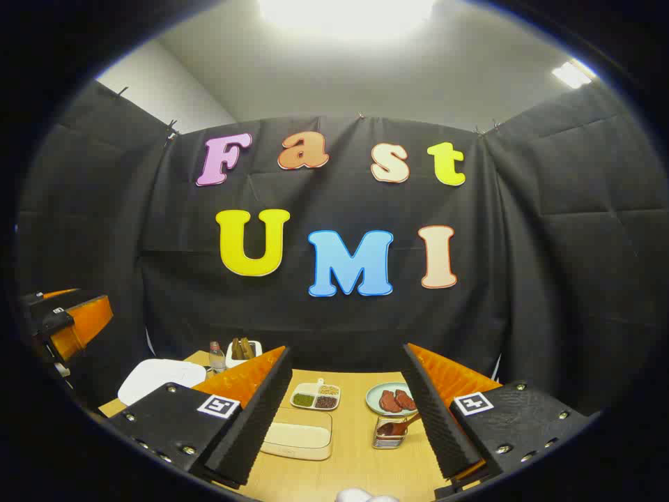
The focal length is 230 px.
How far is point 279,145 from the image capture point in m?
0.929

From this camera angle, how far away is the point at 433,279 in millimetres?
883

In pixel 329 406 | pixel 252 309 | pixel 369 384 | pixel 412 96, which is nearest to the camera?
pixel 329 406

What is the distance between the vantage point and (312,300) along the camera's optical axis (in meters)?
0.875

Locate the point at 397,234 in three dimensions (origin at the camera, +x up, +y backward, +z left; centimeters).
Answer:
(7.8, -90.7, -26.3)

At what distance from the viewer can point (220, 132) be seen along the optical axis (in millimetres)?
922

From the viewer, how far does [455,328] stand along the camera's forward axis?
2.777ft

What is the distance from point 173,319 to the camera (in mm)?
825

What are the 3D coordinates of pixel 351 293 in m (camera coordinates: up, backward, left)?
(-0.195, -0.882, -0.068)

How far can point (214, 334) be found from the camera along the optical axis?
2.757 feet

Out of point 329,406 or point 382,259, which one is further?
point 382,259

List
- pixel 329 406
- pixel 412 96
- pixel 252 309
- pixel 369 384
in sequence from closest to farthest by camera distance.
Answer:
pixel 329 406 → pixel 369 384 → pixel 252 309 → pixel 412 96

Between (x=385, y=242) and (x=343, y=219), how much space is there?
20.2 centimetres

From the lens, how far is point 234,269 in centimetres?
86.5

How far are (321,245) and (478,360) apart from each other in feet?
3.161

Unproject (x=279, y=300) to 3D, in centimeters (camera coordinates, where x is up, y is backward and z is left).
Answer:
(-22.5, -87.0, 22.6)

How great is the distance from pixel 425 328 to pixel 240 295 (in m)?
0.805

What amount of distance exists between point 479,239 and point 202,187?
1.331 metres

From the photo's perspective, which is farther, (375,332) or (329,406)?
(375,332)

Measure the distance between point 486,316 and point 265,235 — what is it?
41.78 inches

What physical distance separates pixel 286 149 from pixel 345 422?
3.943 feet

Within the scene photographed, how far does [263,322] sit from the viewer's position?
0.857m

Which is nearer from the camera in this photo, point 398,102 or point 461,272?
point 461,272
